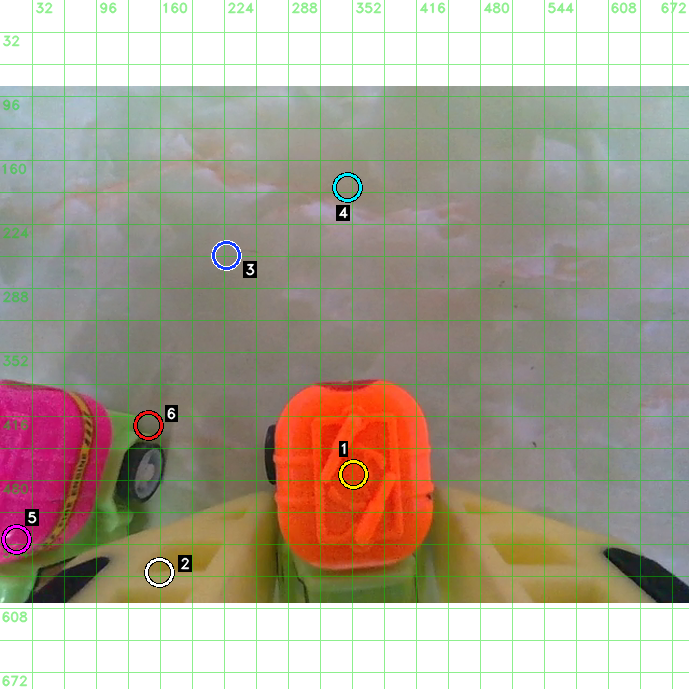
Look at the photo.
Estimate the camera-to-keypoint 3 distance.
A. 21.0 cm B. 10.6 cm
B

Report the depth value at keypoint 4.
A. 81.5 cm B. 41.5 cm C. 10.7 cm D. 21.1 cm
C

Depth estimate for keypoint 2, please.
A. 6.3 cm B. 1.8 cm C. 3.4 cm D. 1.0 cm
A

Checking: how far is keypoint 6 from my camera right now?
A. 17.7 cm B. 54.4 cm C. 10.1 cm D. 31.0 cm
C

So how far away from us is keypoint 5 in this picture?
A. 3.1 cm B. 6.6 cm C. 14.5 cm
B

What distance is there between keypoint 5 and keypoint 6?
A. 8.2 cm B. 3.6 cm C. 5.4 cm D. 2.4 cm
B

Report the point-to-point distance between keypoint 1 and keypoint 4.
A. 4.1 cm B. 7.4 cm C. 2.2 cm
B

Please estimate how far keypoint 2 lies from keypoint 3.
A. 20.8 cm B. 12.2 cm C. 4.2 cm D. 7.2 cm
D

